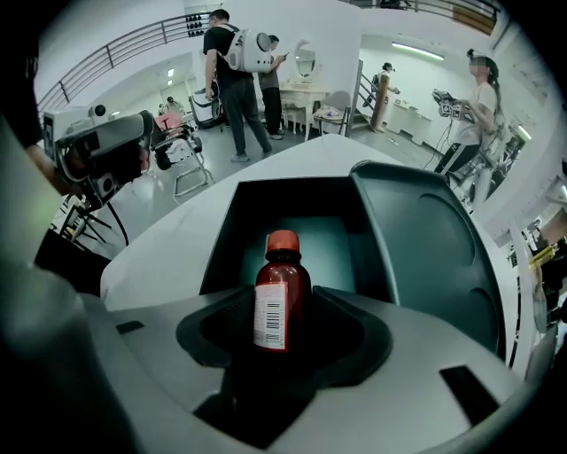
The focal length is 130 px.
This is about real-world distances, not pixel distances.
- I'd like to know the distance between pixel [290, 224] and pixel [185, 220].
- 6.9 inches
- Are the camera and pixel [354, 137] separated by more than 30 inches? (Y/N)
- Y
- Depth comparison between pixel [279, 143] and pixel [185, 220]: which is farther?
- pixel [279, 143]
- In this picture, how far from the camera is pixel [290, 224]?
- 6.9 inches
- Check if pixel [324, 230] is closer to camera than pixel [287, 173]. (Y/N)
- Y
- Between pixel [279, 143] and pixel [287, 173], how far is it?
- 82.8 inches
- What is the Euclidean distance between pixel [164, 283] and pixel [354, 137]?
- 118.4 inches
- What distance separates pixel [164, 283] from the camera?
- 5.4 inches
